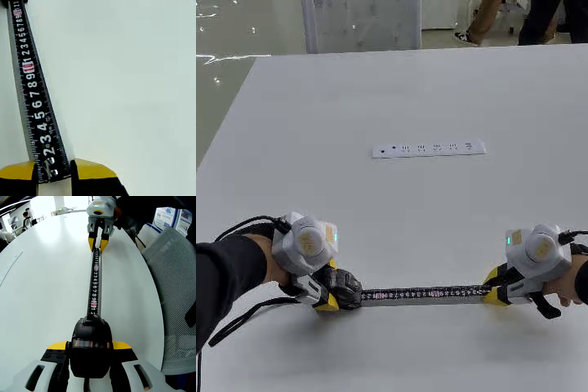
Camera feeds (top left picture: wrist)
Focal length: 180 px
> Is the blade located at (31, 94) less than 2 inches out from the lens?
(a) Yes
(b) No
(b) No
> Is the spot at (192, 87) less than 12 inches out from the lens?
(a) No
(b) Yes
(b) Yes
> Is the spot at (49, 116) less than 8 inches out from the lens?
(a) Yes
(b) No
(a) Yes
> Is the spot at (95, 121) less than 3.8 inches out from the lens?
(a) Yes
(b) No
(b) No
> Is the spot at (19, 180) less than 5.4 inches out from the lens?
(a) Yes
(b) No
(a) Yes
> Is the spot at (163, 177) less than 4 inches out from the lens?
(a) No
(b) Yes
(a) No
